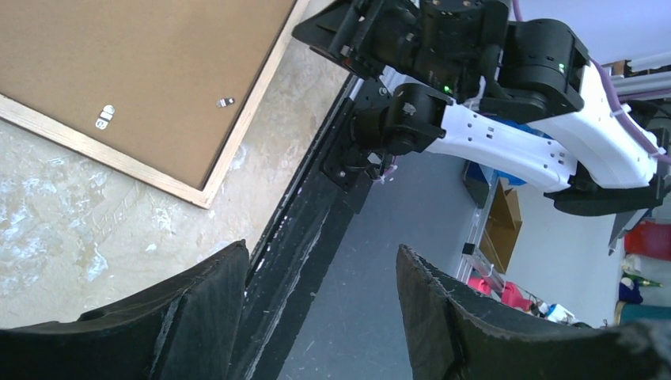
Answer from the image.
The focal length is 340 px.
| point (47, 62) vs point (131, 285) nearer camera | Point (47, 62) |
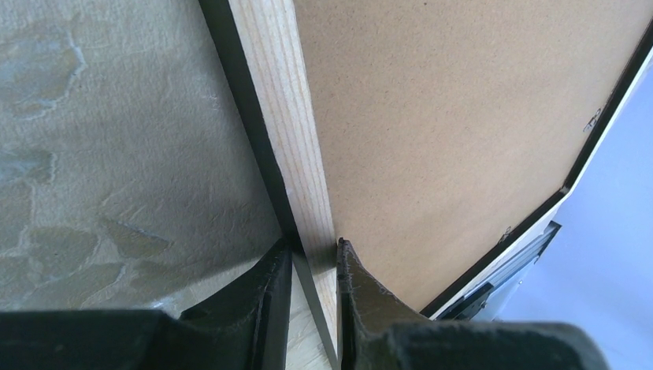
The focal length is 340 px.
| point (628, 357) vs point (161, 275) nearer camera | Point (161, 275) |
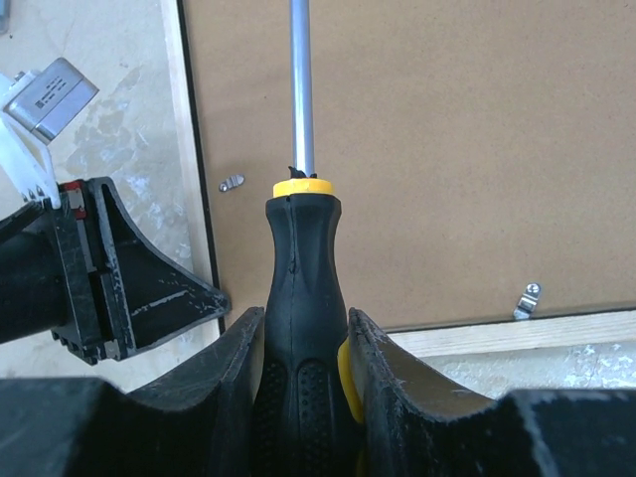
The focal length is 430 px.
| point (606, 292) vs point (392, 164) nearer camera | Point (606, 292) |
